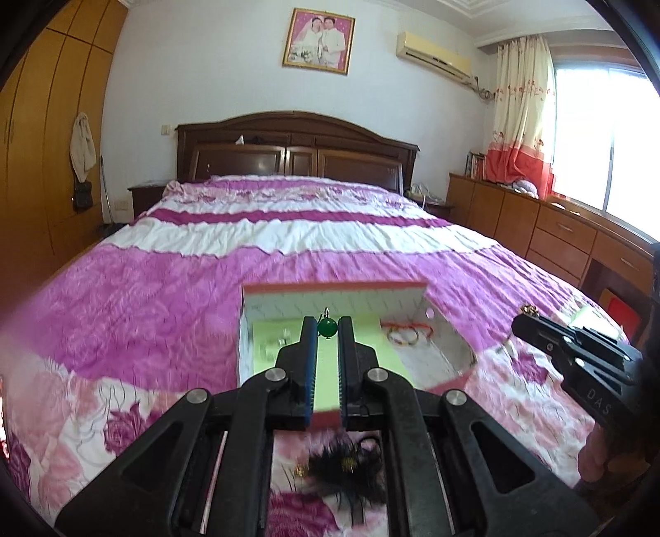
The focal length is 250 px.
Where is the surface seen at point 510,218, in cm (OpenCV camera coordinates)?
(141.4, -34.3, 154.4)

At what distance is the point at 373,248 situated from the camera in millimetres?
731

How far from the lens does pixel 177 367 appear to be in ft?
0.840

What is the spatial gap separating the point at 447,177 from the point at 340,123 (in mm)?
1221

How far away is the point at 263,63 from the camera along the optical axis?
1524mm

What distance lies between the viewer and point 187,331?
31.7 cm

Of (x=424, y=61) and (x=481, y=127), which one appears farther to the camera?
(x=481, y=127)

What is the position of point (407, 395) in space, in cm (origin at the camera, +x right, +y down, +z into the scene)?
(2.4, 3.9, 6.5)

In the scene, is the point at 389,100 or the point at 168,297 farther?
the point at 389,100

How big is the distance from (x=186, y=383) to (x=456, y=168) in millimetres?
2749

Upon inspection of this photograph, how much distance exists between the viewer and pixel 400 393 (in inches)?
2.61

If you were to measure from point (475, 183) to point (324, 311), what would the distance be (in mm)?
2213

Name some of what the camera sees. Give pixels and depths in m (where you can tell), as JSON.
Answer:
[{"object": "green bead pendant", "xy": [328, 329]}, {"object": "red box", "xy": [330, 286], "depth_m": 0.333}, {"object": "black feathery ornament", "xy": [342, 463], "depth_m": 0.159}]

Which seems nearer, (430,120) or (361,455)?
(361,455)

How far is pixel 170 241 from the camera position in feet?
2.044

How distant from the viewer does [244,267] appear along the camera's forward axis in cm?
50.7

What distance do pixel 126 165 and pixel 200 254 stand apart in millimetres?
1947

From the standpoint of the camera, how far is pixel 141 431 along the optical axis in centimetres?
15.9
